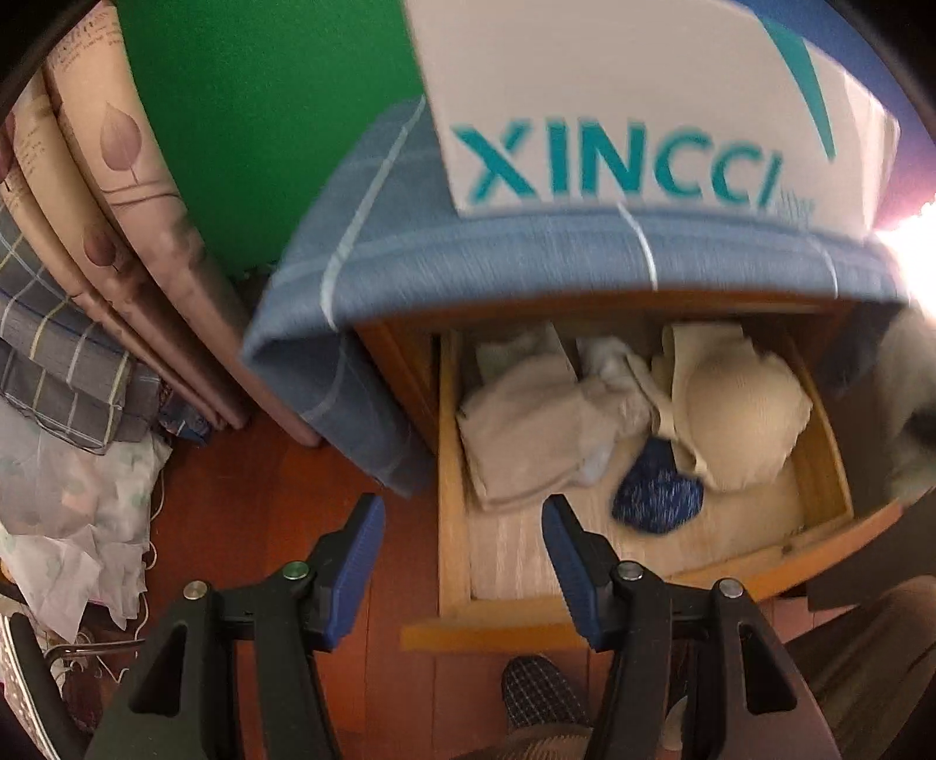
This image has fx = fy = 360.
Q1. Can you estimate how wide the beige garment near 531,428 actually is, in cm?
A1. 12.7 cm

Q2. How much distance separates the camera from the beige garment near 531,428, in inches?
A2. 10.0 in

